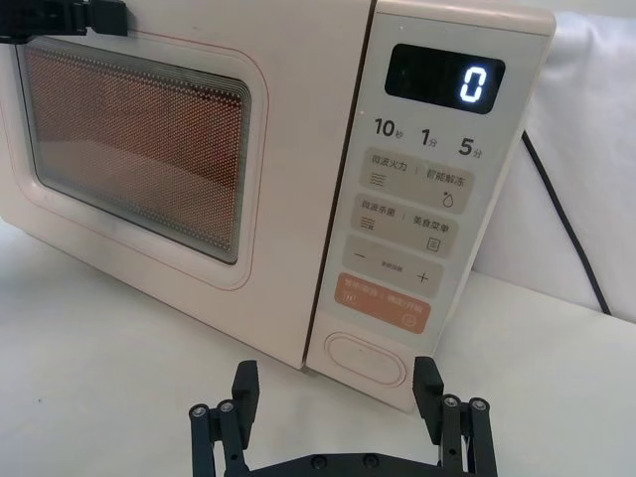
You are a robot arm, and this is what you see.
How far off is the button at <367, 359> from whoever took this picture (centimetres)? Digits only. 26
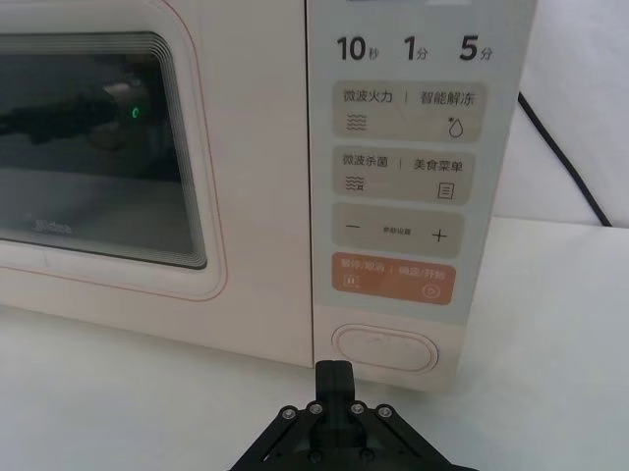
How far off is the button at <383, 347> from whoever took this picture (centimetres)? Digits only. 21
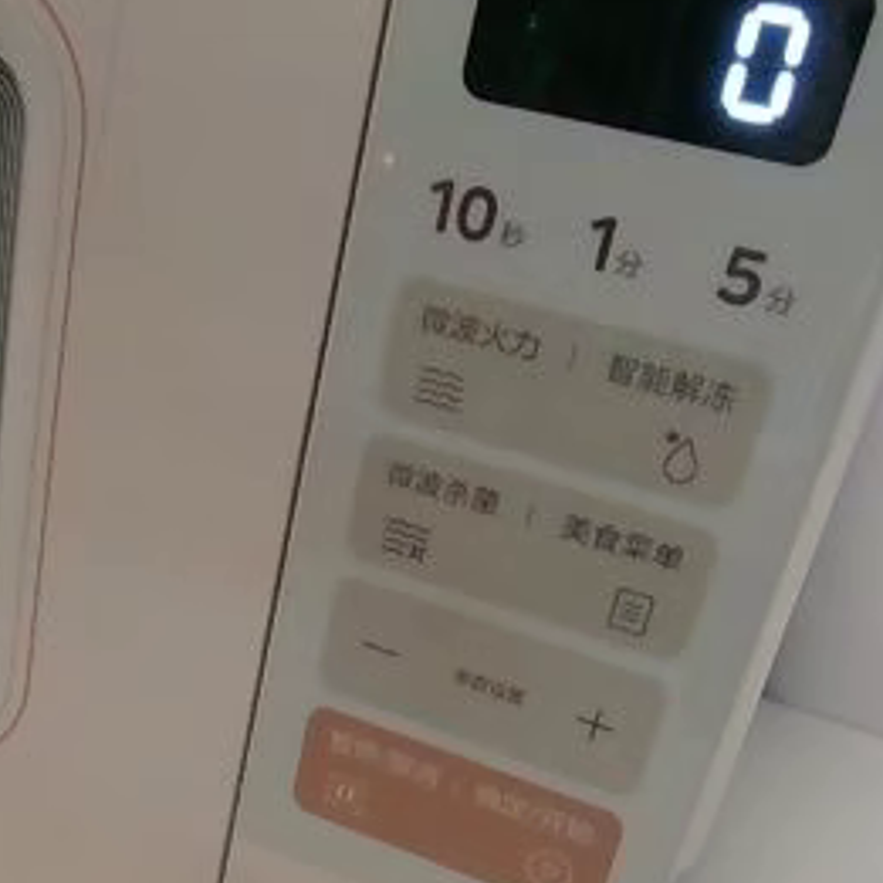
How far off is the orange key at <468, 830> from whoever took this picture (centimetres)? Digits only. 24
